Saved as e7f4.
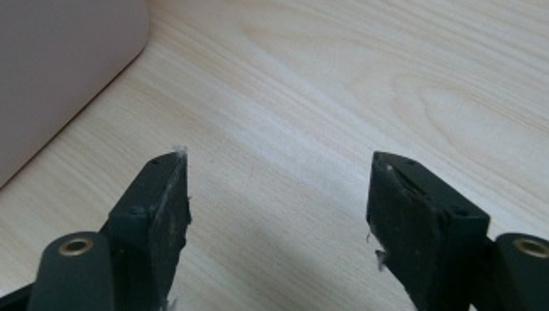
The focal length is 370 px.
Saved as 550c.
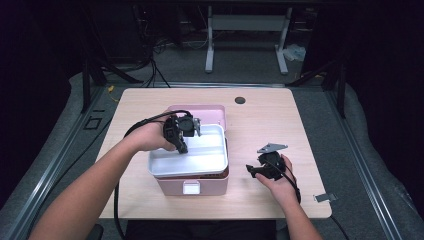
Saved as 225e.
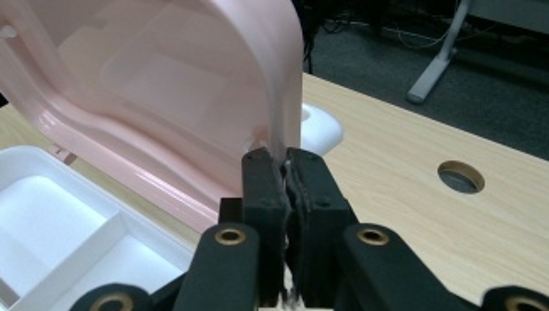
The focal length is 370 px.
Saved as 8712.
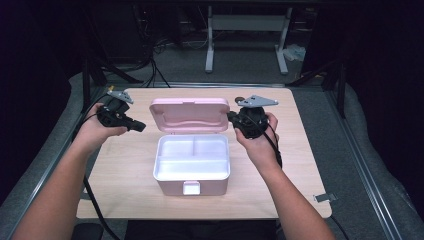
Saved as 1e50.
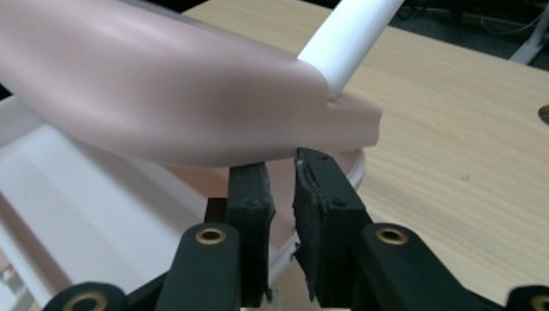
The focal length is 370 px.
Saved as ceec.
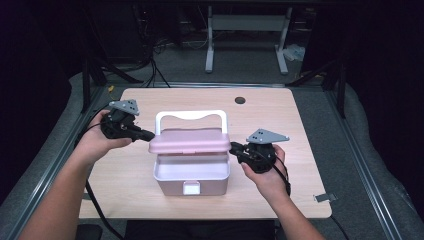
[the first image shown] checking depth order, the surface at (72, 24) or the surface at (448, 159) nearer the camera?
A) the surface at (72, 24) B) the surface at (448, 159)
A)
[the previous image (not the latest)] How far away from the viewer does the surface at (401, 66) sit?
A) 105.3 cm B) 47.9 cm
B)
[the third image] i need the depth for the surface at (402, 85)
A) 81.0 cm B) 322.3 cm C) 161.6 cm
C)
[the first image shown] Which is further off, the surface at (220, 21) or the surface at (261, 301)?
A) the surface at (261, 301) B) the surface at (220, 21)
B)
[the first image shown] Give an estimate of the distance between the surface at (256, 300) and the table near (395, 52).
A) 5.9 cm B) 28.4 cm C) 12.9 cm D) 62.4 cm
C)
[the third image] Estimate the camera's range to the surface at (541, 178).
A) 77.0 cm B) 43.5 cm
B)
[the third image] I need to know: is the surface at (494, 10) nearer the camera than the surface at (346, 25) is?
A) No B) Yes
B)
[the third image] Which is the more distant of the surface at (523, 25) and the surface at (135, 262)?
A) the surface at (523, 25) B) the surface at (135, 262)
A)
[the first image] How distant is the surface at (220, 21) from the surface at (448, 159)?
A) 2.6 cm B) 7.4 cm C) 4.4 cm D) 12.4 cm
D)
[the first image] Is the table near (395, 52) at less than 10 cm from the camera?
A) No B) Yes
A)
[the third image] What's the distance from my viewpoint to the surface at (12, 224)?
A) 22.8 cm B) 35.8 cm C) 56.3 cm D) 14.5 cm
A)
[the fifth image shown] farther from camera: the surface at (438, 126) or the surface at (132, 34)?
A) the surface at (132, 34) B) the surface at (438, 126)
B)
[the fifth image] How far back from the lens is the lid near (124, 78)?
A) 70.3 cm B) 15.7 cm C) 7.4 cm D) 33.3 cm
C)
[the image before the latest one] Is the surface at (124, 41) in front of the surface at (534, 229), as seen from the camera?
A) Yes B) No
A)
